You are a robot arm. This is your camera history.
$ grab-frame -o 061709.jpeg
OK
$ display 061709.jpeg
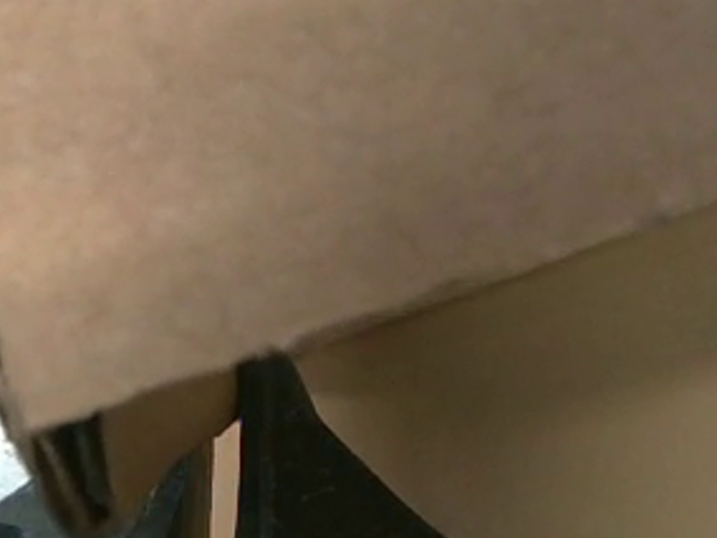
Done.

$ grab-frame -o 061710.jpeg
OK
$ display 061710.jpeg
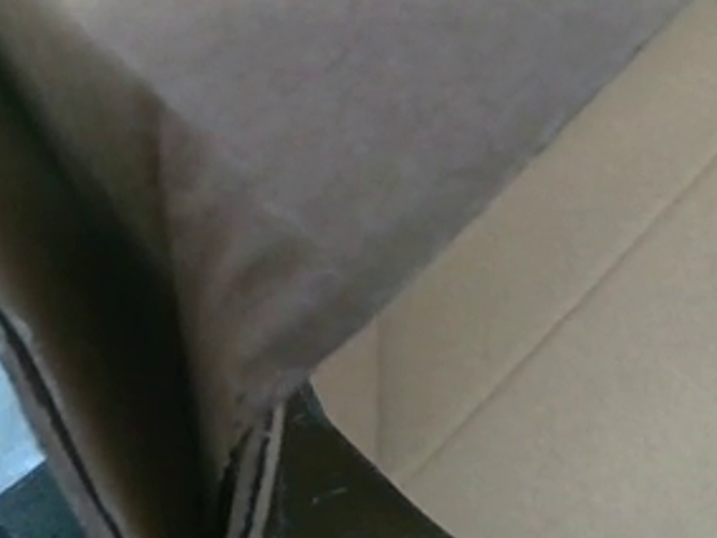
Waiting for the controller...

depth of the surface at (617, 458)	245 mm
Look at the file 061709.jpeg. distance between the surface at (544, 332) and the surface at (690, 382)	37 mm
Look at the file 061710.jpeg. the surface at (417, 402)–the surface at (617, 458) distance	49 mm
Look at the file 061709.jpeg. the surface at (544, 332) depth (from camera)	237 mm
